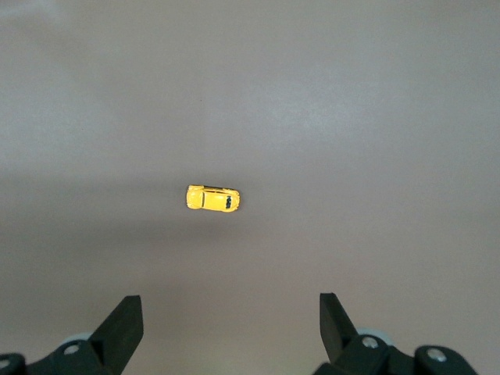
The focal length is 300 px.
**Looking at this frame, how far are the fingertips from the yellow beetle car? I need it in cm. Roughly is fine.**
42cm

